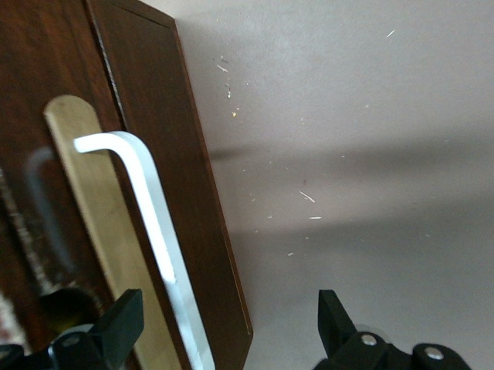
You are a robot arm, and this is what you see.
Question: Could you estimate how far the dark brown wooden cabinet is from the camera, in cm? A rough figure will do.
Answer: 19cm

